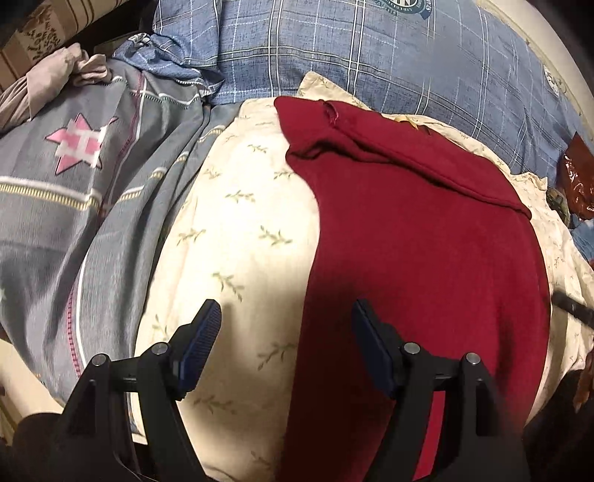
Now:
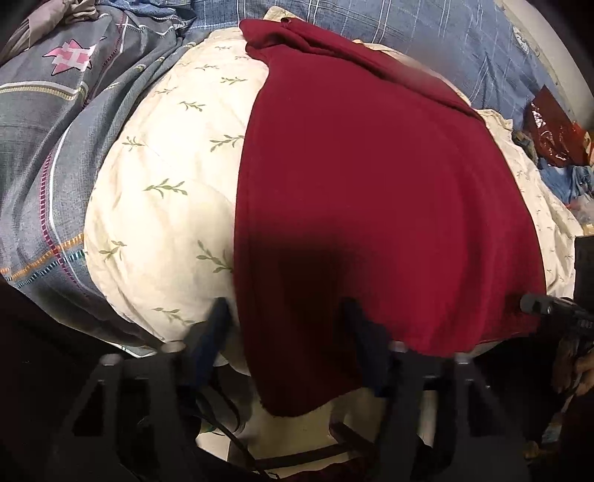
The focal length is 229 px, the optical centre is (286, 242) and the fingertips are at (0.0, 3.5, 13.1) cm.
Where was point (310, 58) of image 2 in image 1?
[363, 171]
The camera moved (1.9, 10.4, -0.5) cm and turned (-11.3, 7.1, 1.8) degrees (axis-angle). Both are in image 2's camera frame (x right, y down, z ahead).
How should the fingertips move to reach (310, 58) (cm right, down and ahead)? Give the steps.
Same point in image 1: (363, 171)
Lens distortion: too large to triangulate
Depth ~ 19.1 cm
Right of the camera ~ 2.7 cm
Down from the camera ~ -20.3 cm
Offset = (right, down, depth) - fingertips = (2.7, -20.3, 19.1) - (0.0, 3.5, 13.1) = (2.7, -23.8, 6.0) cm
If I closed now, would that point be between the fingertips? no
